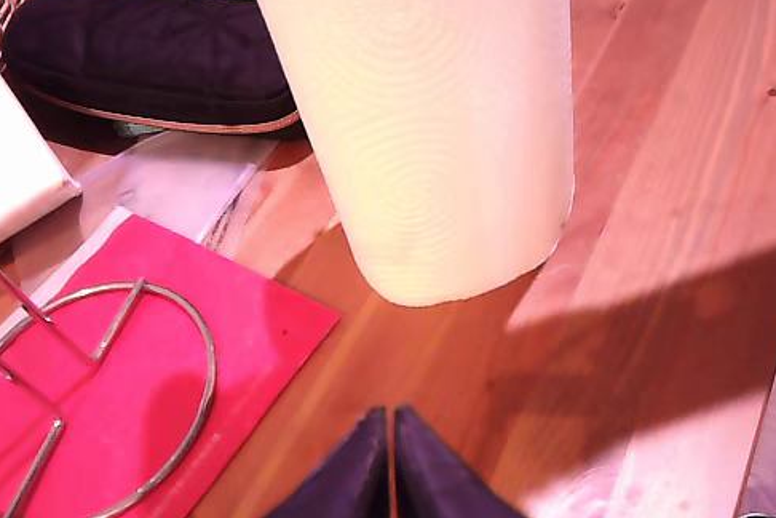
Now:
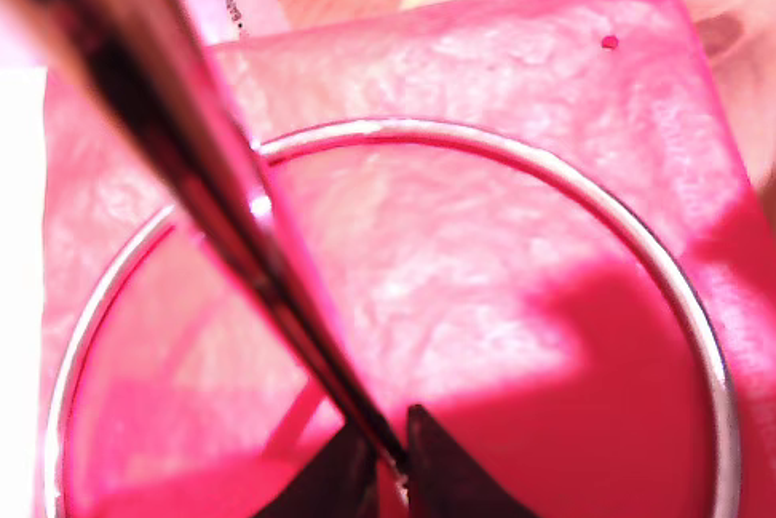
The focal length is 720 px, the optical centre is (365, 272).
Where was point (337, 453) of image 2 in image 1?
on the gripper
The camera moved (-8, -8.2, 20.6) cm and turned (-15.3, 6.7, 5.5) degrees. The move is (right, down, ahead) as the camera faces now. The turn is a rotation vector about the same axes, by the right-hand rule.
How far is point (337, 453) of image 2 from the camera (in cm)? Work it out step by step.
Same point in image 1: it moves with the camera, so can't triangulate
Estimated depth ~ 11.1 cm
